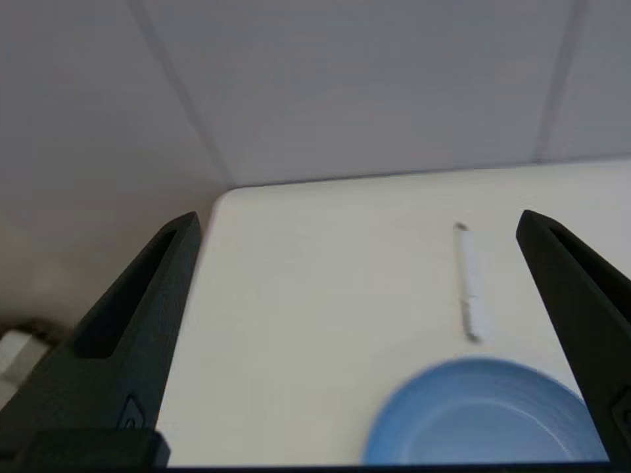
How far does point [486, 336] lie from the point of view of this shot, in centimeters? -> 40.0
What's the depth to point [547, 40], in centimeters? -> 40.0
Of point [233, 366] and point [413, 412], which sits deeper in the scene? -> point [233, 366]
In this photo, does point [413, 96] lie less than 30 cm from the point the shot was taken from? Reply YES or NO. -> NO
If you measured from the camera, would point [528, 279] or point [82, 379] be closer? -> point [82, 379]
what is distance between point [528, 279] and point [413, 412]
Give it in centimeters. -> 18.5
